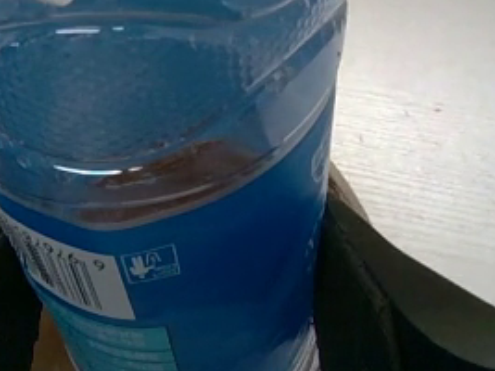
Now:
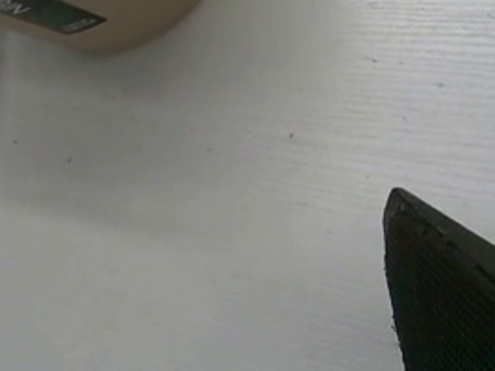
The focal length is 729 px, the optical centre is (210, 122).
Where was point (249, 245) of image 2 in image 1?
out of view
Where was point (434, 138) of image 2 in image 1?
out of view
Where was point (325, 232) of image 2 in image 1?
out of view
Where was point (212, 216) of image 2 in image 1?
out of view
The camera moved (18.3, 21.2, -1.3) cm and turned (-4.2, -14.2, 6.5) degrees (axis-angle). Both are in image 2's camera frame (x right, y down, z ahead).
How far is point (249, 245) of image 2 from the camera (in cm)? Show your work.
Same point in image 1: out of view, so can't triangulate
Estimated depth ≈ 39.9 cm
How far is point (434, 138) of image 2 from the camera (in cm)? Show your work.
Same point in image 1: out of view, so can't triangulate
Estimated depth ≈ 36.8 cm
